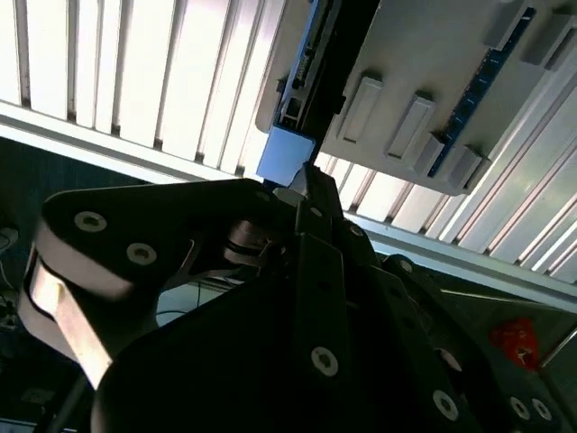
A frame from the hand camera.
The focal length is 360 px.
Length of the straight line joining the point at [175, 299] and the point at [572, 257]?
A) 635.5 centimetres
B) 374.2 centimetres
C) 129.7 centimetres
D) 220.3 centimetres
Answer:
C
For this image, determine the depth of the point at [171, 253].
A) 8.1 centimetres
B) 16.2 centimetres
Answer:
A
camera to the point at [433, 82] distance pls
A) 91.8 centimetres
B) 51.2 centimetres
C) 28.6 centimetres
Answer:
C
